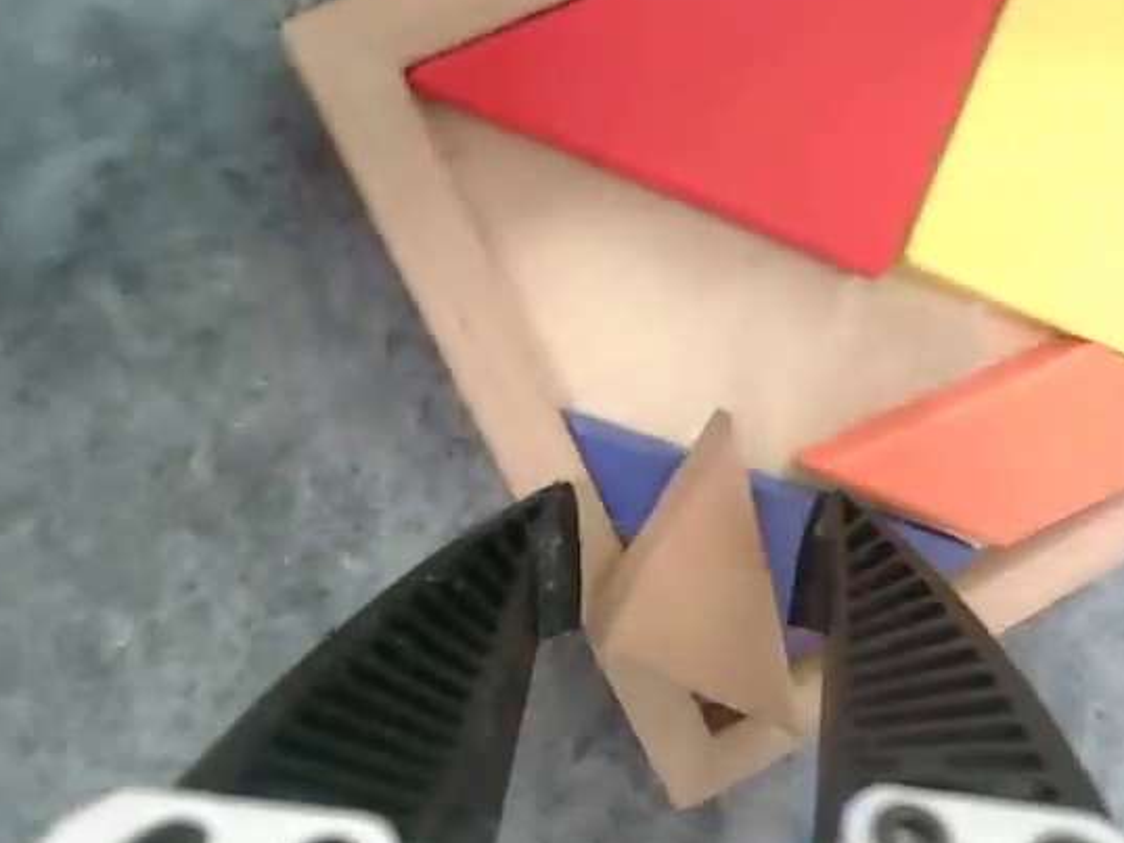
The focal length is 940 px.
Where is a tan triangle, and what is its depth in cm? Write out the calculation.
Position in the image: (689, 613)
Opposite edges: (603, 601), (767, 568)
Size in the image = sqrt((767 - 603)**2 + (601 - 568)**2) = 167 px
Actual size ~ 2.1 cm
Distance from the camera = focal length * actual size / size in the image = 940 * 2.1 / 167 = 11.8 cm
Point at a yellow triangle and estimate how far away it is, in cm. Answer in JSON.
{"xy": [1066, 210], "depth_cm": 13.8}
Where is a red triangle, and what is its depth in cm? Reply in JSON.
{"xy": [773, 76], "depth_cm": 12.2}
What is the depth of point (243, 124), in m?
0.11
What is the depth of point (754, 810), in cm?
15.0
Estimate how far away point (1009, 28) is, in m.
0.13
